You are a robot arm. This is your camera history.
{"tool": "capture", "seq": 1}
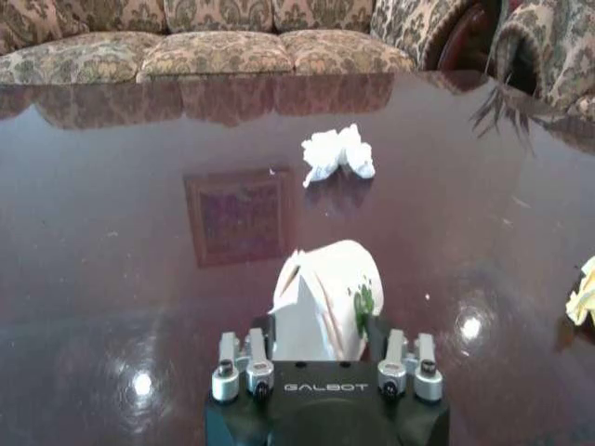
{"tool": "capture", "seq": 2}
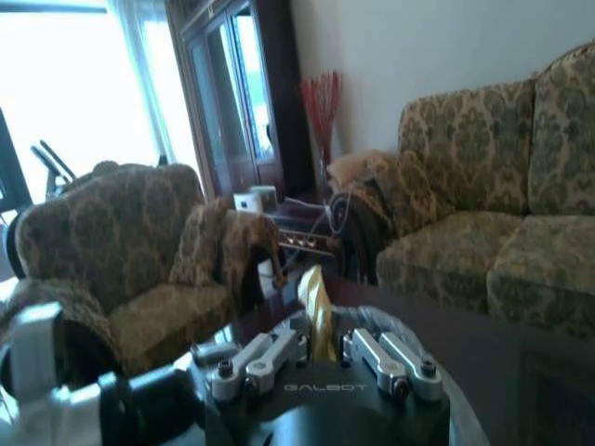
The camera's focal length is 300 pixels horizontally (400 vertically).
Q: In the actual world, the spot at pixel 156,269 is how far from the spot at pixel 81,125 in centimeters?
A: 238.7
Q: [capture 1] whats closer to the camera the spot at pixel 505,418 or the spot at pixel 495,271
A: spot at pixel 505,418
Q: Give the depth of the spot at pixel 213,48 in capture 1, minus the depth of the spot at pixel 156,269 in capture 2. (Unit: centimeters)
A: -70.5
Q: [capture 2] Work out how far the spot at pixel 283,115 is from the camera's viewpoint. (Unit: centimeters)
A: 291.4
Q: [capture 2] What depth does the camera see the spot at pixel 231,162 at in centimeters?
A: 370.4
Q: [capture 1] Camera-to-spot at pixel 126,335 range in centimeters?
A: 25.2
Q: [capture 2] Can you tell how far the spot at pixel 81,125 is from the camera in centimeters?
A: 336.6
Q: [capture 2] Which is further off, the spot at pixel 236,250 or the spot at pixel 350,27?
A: spot at pixel 350,27
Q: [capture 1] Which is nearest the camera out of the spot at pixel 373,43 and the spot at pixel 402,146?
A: spot at pixel 402,146
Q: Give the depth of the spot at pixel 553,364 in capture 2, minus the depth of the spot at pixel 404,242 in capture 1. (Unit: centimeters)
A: 36.2
